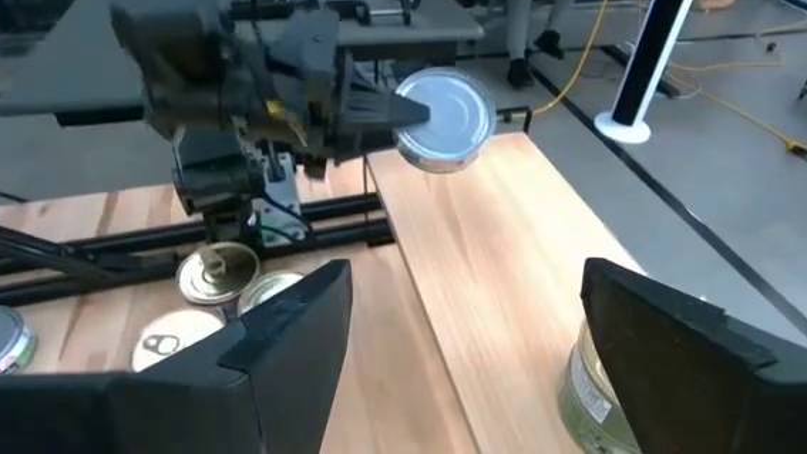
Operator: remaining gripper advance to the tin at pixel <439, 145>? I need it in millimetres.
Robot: The tin at pixel <439, 145> lies ahead of the gripper tips, along the gripper axis, by 270 mm.
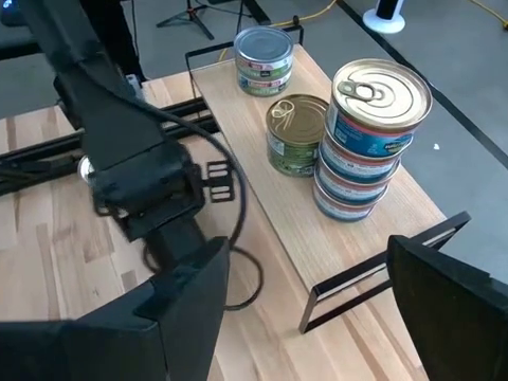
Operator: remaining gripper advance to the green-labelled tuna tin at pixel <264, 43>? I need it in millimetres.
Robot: The green-labelled tuna tin at pixel <264, 43> lies ahead of the gripper tips, along the gripper axis, by 438 mm.
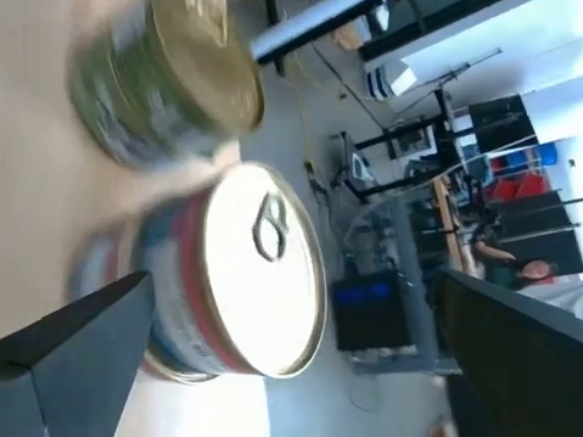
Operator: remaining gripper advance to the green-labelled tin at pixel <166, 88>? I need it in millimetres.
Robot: The green-labelled tin at pixel <166, 88> lies ahead of the gripper tips, along the gripper axis, by 91 mm.
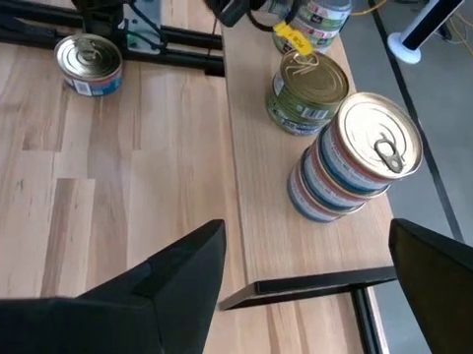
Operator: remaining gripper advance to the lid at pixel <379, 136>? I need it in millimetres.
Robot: The lid at pixel <379, 136> lies ahead of the gripper tips, along the gripper axis, by 181 mm.
